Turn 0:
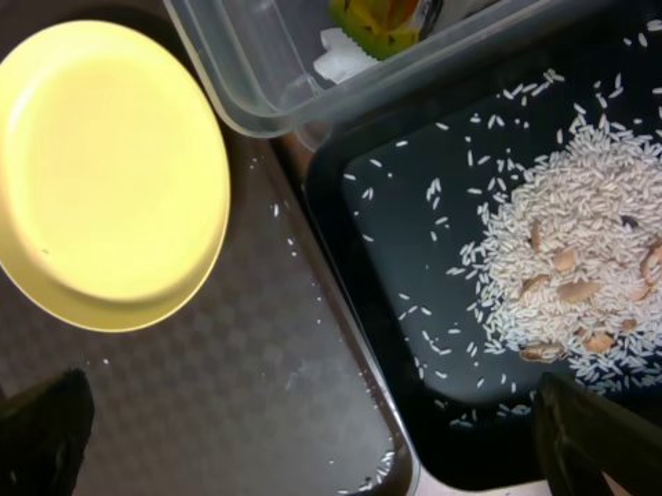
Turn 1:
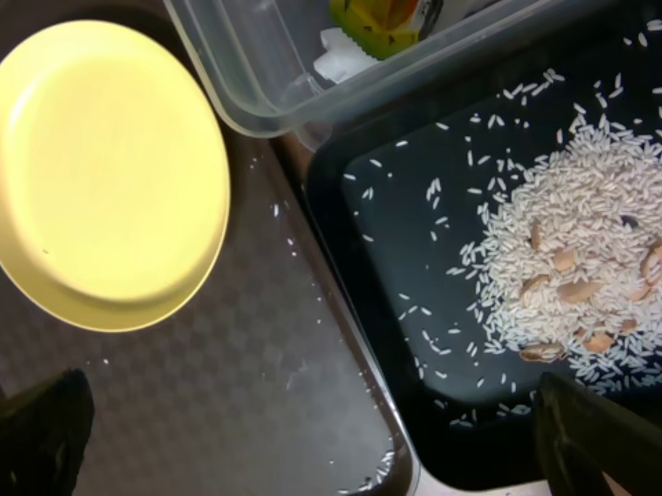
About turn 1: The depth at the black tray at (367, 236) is 250 millimeters.
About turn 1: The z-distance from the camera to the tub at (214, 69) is 153 millimeters.
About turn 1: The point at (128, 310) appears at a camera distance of 287 millimeters.
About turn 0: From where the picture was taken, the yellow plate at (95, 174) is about 278 millimeters away.
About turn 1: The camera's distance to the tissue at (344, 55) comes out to 199 millimeters.
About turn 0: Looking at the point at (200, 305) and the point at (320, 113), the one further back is the point at (200, 305).
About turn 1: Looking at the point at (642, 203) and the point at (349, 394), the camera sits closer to the point at (642, 203).
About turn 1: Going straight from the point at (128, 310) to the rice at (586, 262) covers 268 millimeters.
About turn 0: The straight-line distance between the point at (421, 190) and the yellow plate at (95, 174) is 203 millimeters.
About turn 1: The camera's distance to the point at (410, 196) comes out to 241 millimeters.
